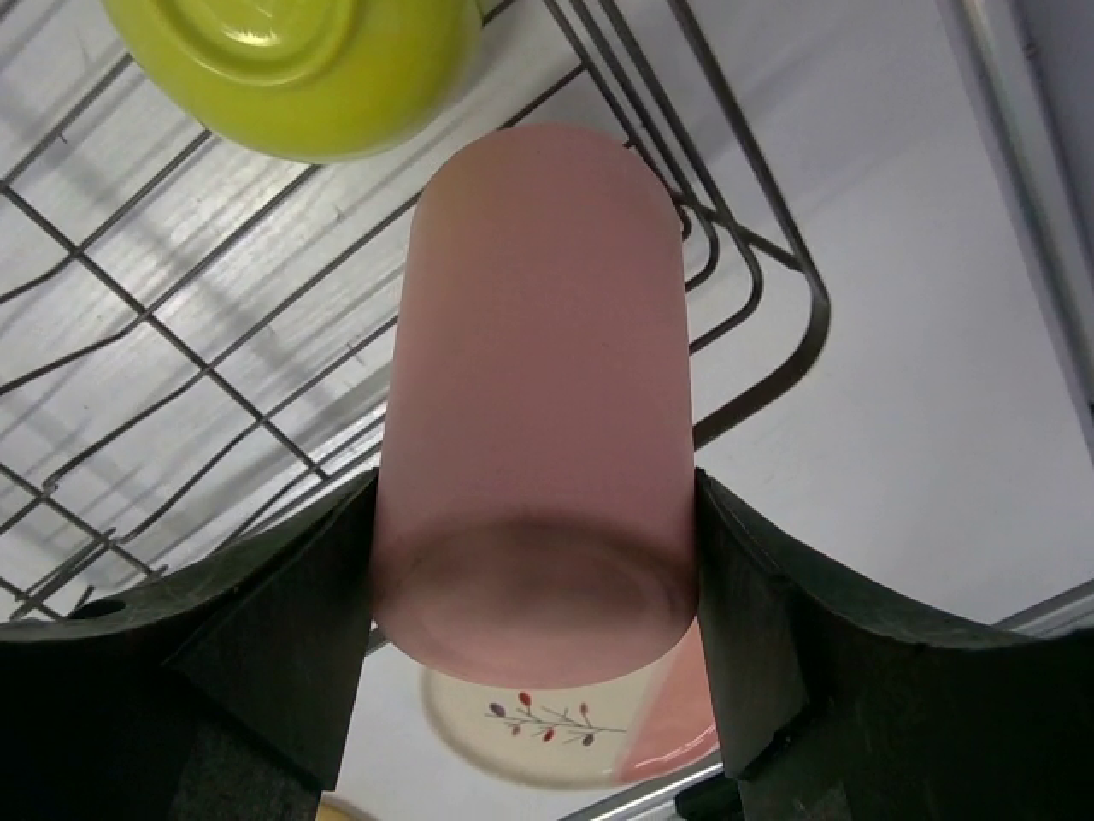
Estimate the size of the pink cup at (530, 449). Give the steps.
Real span ≈ 12.8 cm
Endpoints: (523, 127), (536, 690)
Apparent span = √((536 - 523)² + (690 - 127)²) = 563 px
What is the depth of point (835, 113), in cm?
25.9
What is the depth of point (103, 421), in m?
0.30
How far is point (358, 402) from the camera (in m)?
0.31
